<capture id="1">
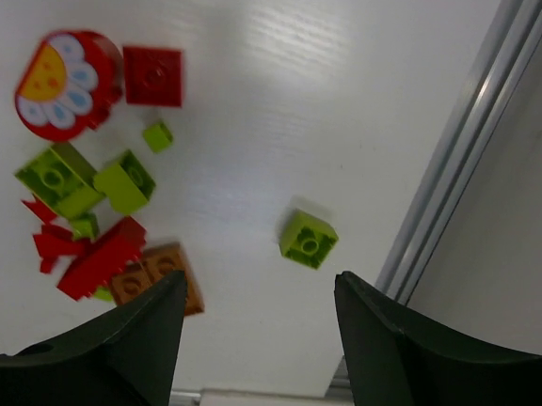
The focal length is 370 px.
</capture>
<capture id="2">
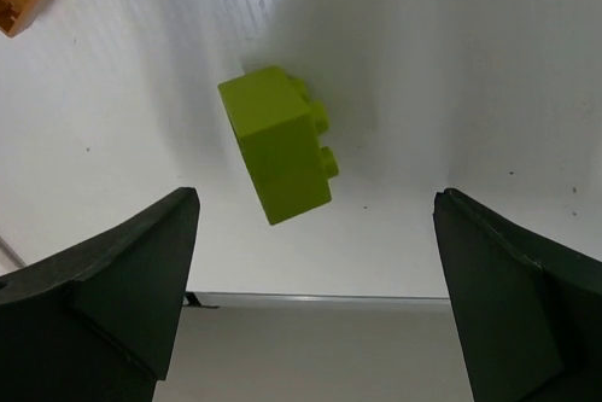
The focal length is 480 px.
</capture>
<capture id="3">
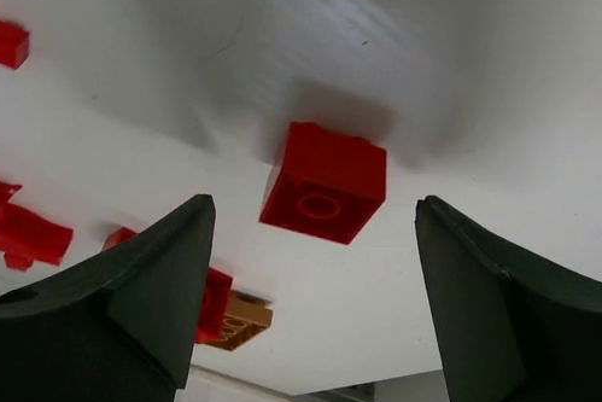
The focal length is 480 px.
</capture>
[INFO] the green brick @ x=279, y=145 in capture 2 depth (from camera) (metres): 0.124
